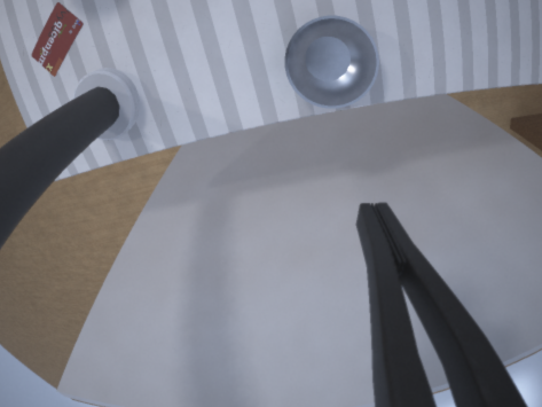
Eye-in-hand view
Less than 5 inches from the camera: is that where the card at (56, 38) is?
No.
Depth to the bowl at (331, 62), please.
11.9 inches.
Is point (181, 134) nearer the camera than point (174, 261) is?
Yes.
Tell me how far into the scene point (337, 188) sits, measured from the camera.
22.7 inches.
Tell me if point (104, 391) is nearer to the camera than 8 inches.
No.
